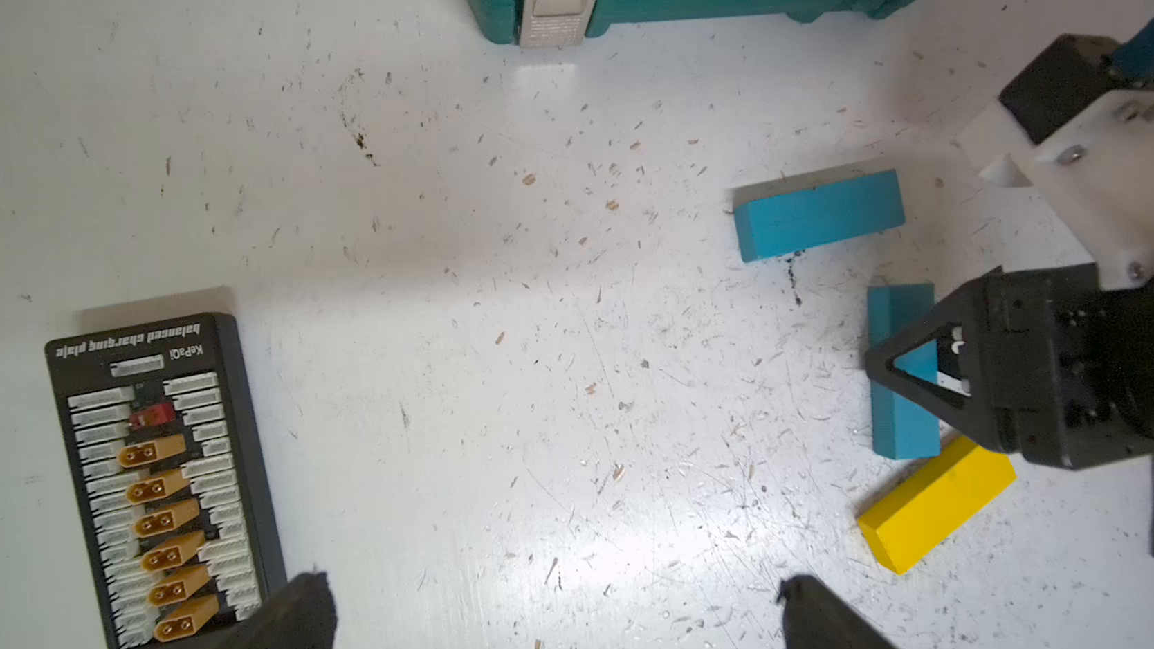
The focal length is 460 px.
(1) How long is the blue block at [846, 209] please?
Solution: About 0.093 m
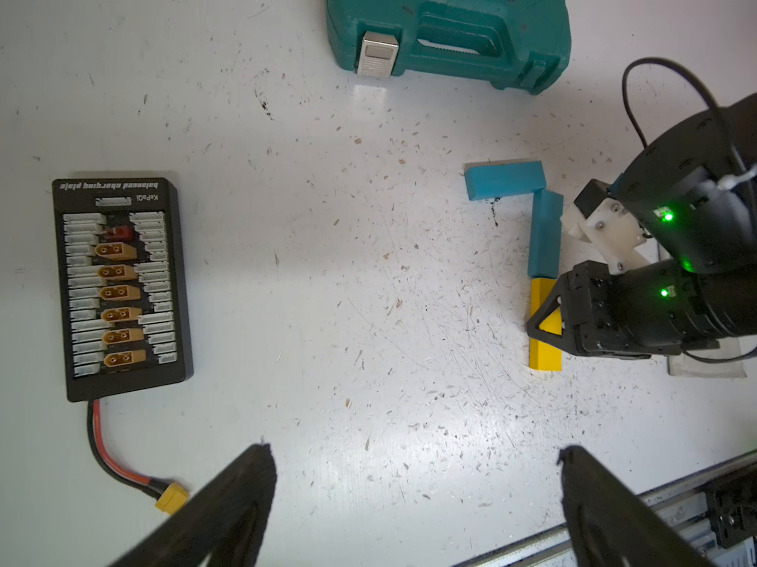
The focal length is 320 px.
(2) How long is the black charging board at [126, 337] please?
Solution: About 0.142 m
